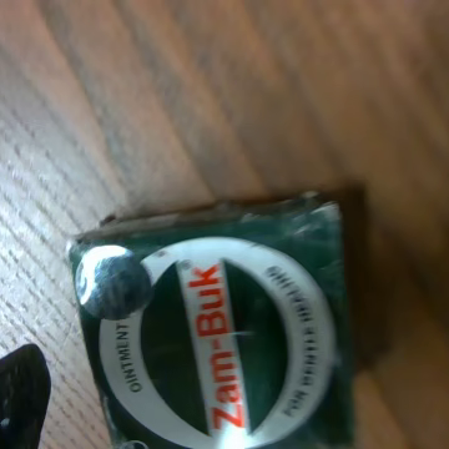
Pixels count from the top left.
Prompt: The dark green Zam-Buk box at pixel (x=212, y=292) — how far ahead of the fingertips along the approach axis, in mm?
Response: 6 mm

